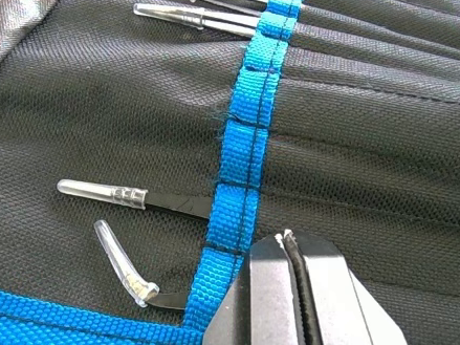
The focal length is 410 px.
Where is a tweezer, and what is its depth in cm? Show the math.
Position in the image: (122, 195)
Edges: (57, 188), (210, 208)
Apparent span = √((210 − 57)² + (208 − 188)²) = 154 px
Physical span ≈ 4.1 cm
Depth = focal length × physical span / apparent span = 410 × 4.1 / 154 = 10.9 cm
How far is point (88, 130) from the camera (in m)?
0.119
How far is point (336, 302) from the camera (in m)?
0.067
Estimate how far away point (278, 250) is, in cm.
8.6
